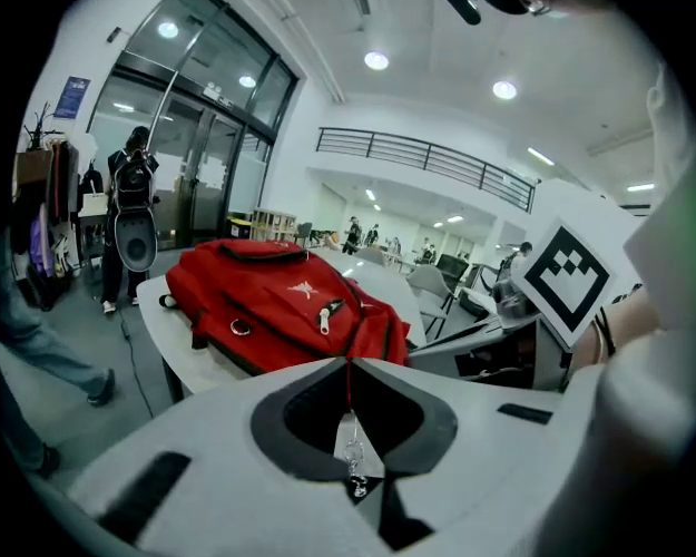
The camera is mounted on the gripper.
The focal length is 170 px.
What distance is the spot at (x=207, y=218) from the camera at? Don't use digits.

Two hundred thirty-six centimetres

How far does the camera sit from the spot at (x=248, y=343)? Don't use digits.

Twenty-one centimetres

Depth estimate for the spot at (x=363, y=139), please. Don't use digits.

Three hundred fifty-three centimetres

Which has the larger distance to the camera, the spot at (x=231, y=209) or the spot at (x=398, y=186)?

The spot at (x=398, y=186)

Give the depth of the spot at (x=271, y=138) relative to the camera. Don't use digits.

Two hundred seventy-four centimetres

